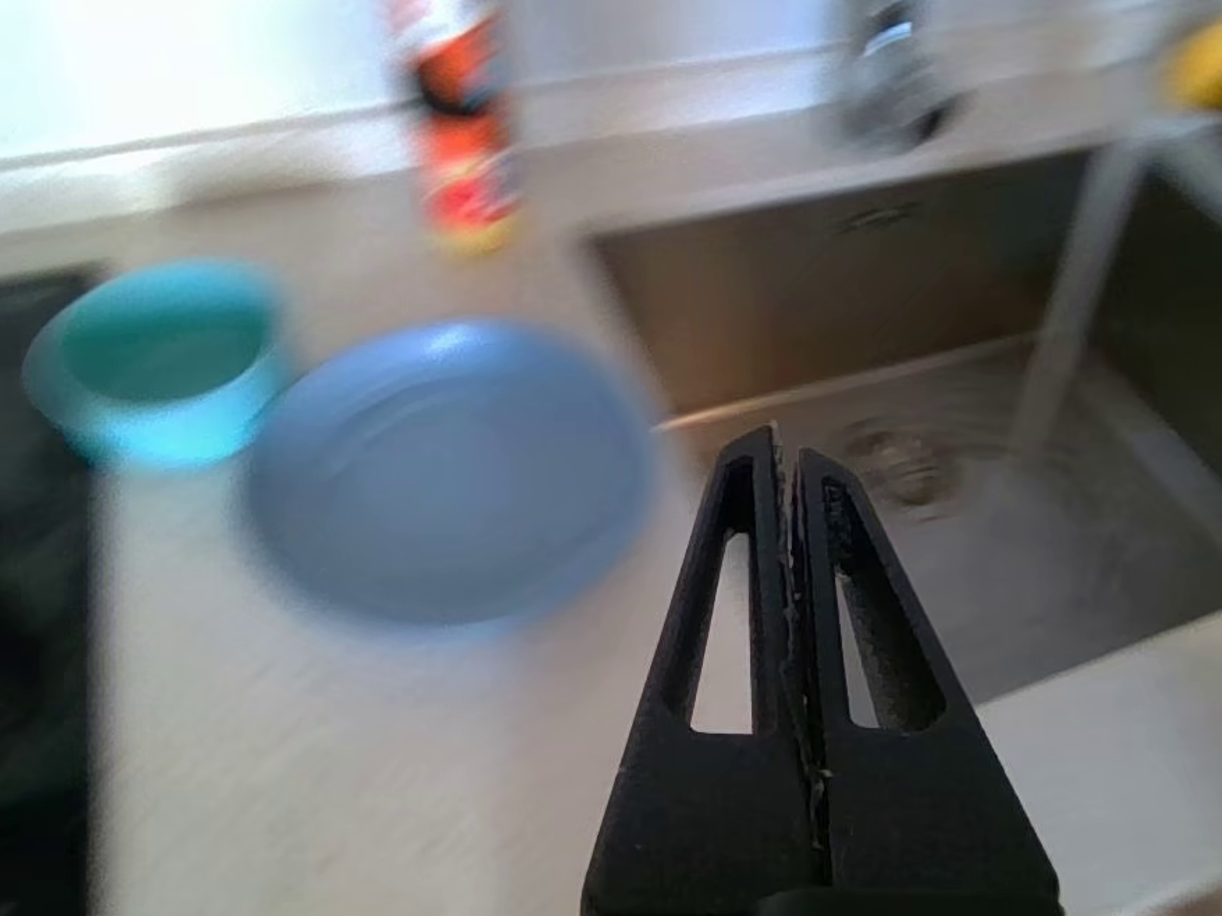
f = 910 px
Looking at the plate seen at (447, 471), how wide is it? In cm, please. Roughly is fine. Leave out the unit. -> 21
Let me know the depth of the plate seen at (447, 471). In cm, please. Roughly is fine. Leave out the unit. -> 50
